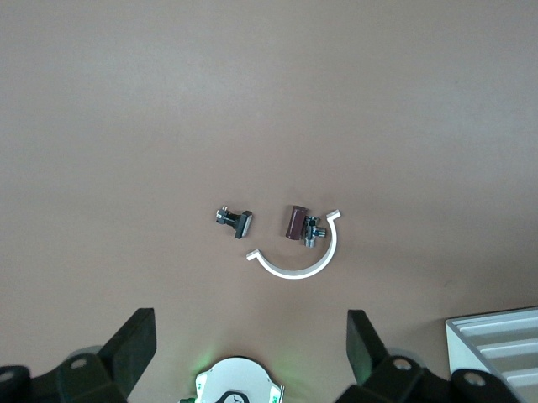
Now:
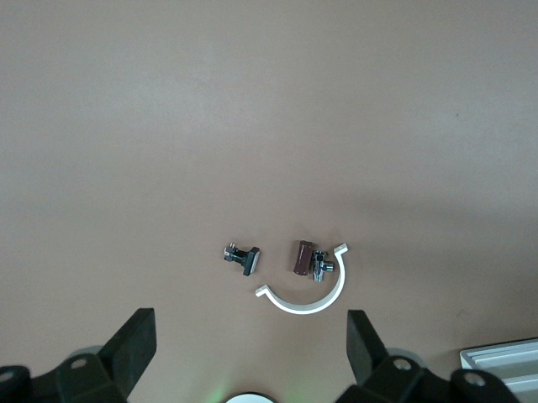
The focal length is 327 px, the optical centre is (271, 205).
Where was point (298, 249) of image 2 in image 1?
[290, 214]
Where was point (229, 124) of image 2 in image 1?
[226, 83]
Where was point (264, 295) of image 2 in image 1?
[255, 259]
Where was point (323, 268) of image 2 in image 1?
[315, 233]
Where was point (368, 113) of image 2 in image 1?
[367, 77]
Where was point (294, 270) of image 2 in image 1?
[286, 235]
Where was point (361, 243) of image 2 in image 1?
[353, 210]
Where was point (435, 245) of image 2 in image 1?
[426, 214]
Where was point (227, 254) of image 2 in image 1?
[219, 217]
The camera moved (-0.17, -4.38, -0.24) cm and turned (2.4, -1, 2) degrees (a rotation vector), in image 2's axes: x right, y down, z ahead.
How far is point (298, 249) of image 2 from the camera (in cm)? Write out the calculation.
Match in image 1: (290, 214)
Lens distortion: small
Without the rotation = (290, 214) rotated by (-2.4, 1, -2) degrees = (296, 227)
Shift in y = 227 - 249 = -22 px
Pixels from centre = 227 - 205 = 22 px
Depth = (focal length × move down - pixels from centre × move ahead) / shift = (327 × (-4.38) - 22 × (-0.24)) / (-22) = (-1432.26 - (-5.28)) / (-22) = -1426.98 / (-22) = 64.9 cm
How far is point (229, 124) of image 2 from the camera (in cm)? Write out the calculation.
Match in image 1: (226, 83)
Lens distortion: small
Without the rotation = (226, 83) rotated by (-2.4, 1, -2) degrees = (228, 100)
Shift in y = 100 - 124 = -24 px
Pixels from centre = 100 - 205 = -105 px
Depth = (focal length × move down - pixels from centre × move ahead) / shift = (327 × (-4.38) - (-105) × (-0.24)) / (-24) = (-1432.26 - 25.2) / (-24) = -1457.46 / (-24) = 60.7 cm
